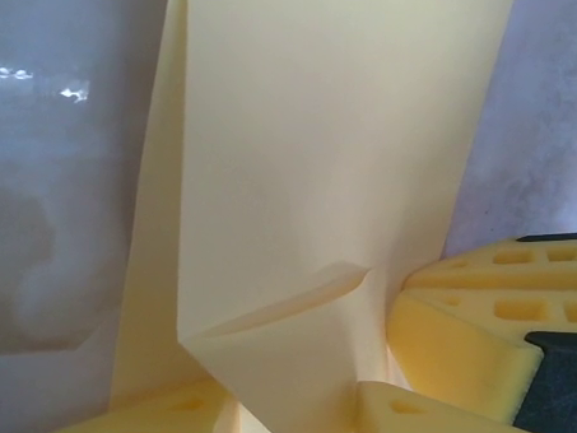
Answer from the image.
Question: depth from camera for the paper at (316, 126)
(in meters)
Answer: Around 0.094 m.

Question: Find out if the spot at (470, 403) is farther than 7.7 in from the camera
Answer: Nope

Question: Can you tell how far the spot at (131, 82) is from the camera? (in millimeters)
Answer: Somewhere near 70 mm.

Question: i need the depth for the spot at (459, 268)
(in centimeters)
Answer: Depth: 12.8 cm.

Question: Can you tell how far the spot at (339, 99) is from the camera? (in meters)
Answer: Depth: 0.096 m.

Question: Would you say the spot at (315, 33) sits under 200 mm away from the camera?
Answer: Yep

